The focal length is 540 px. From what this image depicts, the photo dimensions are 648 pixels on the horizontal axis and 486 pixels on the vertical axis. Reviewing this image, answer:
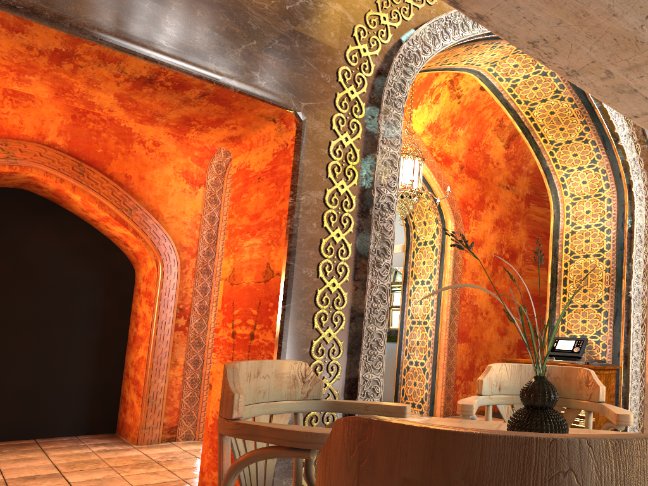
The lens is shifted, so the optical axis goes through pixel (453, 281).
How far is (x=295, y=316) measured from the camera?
3509mm

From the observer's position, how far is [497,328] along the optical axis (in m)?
9.67

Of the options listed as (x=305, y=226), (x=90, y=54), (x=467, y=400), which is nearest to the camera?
(x=467, y=400)

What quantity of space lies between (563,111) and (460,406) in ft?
16.2

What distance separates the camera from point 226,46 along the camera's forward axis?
3.24 metres

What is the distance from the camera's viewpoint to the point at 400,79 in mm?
4055

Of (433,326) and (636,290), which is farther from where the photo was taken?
(433,326)

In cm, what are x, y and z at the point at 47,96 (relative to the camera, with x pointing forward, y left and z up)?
(350, 266, 120)

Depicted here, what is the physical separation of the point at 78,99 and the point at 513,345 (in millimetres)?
7759

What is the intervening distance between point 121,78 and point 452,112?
5.96 m

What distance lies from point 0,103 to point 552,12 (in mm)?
5522

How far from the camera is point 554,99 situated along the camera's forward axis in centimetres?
632

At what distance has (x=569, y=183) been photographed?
7115 millimetres

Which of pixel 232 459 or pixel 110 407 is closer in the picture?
pixel 232 459

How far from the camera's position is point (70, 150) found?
17.5ft

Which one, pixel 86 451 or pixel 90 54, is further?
pixel 86 451

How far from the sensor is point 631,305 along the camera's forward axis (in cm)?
643

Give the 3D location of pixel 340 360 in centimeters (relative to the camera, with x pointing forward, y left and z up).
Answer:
(373, 78, -55)

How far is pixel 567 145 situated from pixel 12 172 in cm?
586

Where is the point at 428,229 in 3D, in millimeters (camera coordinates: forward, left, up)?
(9265, 460, 898)

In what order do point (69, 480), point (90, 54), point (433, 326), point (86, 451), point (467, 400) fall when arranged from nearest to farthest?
point (467, 400) < point (90, 54) < point (69, 480) < point (86, 451) < point (433, 326)

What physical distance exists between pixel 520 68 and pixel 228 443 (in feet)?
17.8

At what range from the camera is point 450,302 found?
8782mm
